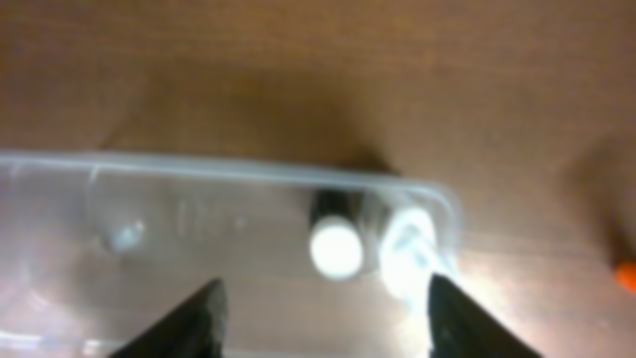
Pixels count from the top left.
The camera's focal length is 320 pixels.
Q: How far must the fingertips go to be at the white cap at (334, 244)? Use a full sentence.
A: The gap between the jaw tips and the white cap at (334, 244) is about 9.3 centimeters.
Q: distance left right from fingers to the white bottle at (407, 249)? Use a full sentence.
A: The arm's lateral step to align the jaws with the white bottle at (407, 249) is 5.4 centimeters right.
